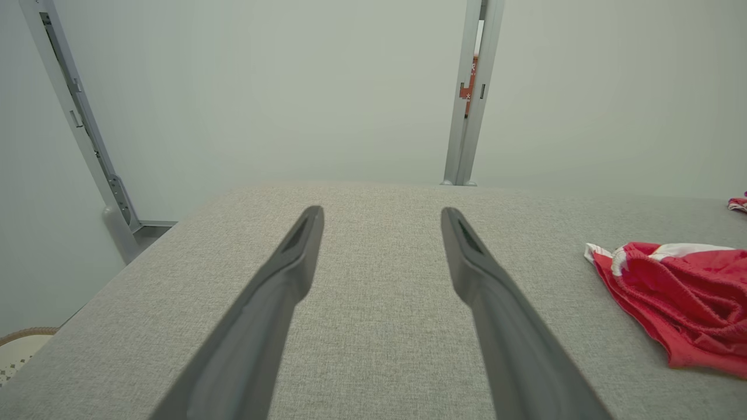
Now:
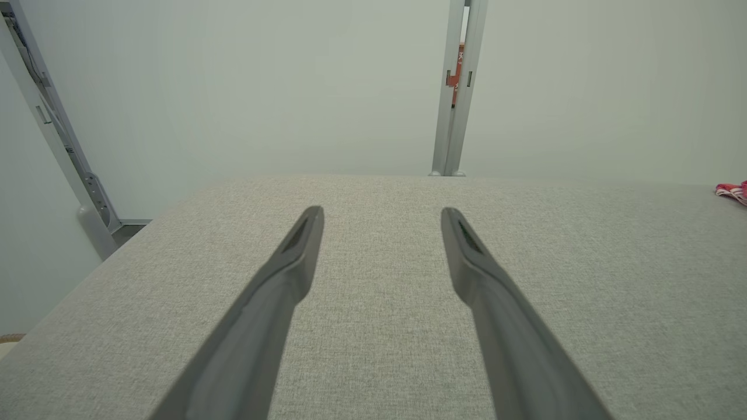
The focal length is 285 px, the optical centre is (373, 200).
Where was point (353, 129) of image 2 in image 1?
[368, 138]
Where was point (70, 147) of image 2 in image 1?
[97, 150]
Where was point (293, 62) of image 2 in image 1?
[312, 73]
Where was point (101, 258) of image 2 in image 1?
[124, 256]
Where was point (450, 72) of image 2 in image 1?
[464, 84]
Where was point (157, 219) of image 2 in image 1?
[184, 220]
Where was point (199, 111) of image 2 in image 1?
[221, 118]
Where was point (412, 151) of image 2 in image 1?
[425, 160]
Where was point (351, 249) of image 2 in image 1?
[370, 253]
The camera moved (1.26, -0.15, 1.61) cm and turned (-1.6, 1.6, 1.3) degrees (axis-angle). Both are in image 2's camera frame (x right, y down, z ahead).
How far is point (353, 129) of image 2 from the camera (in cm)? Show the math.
In image 1: (368, 138)
Lens distortion: small
Corrected for the turn = (368, 138) rotated by (1.6, -1.6, -1.3) degrees = (358, 130)
Shift in x = 358 − 353 = 5 px, too small to triangulate
Depth by eye ≈ 73.1 cm
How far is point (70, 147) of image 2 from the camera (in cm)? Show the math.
In image 1: (97, 150)
Lens distortion: too large to triangulate
Depth by eye ≈ 73.7 cm
